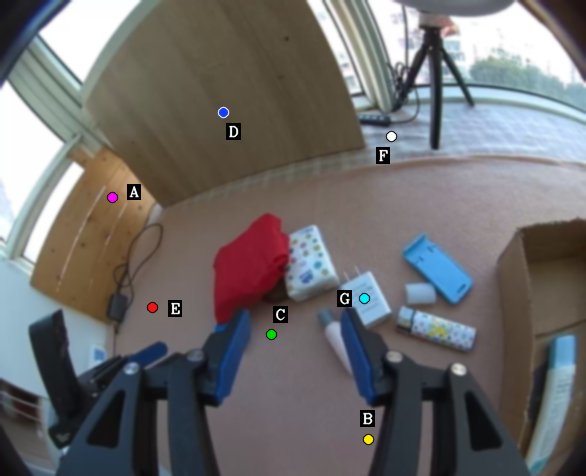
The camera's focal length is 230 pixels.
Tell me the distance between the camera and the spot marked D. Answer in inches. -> 12.4 inches
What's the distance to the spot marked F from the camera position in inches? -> 12.1 inches
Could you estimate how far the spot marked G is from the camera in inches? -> 7.8 inches
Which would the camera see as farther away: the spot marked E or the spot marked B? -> the spot marked E
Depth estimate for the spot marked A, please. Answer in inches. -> 18.9 inches
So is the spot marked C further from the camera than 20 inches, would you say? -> no
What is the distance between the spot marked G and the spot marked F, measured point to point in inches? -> 10.7 inches
